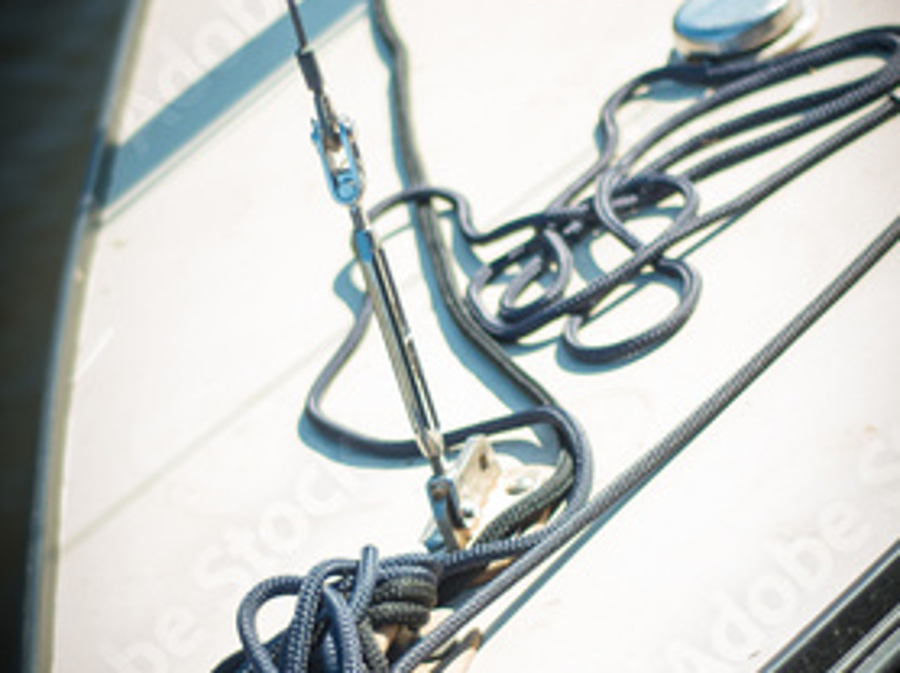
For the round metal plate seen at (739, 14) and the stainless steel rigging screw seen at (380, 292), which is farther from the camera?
That's the round metal plate.
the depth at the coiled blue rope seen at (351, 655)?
It's roughly 76.1 cm from the lens.
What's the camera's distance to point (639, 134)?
Approximately 109.4 cm.
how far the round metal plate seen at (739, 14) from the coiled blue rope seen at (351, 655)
Somewhere around 56.4 cm.
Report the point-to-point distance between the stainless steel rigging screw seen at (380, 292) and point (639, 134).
Close to 34.6 cm.
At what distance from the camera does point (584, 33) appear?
The depth is 121.3 cm.
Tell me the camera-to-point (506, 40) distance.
Point (506, 40) sits about 124.6 cm away.
